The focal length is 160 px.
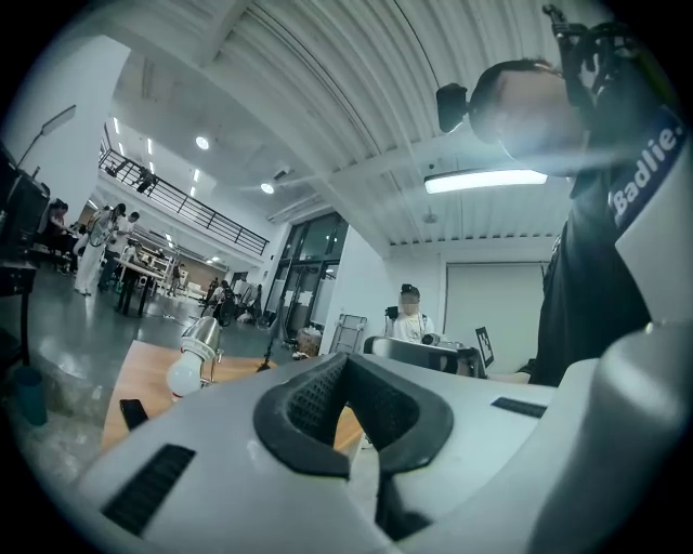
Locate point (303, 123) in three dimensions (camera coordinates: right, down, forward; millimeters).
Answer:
(-427, -1502, 1264)

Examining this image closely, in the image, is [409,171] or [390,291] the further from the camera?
[390,291]

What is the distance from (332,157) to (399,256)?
87.76 inches

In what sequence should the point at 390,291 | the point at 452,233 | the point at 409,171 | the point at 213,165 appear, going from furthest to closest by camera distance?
the point at 213,165
the point at 390,291
the point at 452,233
the point at 409,171

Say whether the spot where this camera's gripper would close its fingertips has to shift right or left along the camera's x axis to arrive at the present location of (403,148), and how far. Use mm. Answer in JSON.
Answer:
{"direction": "right", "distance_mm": 564}

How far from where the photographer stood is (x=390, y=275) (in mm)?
3185

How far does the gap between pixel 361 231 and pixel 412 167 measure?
4.191 feet

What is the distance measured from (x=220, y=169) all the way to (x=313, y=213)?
12.897ft

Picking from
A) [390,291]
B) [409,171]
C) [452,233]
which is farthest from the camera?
[390,291]

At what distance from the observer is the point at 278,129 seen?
1194 mm

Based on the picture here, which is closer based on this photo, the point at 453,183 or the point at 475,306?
the point at 453,183

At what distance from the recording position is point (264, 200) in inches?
235.86

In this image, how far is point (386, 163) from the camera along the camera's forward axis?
148.4cm

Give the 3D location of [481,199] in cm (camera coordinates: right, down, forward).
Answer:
(170.6, -94.1, 161.7)

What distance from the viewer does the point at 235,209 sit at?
5604 millimetres

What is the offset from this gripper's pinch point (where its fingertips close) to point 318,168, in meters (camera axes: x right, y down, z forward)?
(-0.321, -1.256, 1.548)

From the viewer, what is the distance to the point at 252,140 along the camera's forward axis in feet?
11.374

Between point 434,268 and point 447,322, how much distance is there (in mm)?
976

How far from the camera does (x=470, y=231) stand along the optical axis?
2.244 metres

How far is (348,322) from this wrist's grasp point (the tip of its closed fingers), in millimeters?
3280

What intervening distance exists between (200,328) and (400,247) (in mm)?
3331

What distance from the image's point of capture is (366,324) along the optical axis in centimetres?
305.5

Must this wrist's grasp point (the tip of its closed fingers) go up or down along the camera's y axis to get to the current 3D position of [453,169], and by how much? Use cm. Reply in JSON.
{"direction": "up", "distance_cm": 117.9}

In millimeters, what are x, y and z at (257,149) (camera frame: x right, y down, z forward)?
(-2631, -3664, 3779)

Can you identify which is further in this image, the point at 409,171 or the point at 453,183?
the point at 409,171

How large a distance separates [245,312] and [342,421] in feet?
18.985

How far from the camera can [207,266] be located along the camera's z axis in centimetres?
596.3
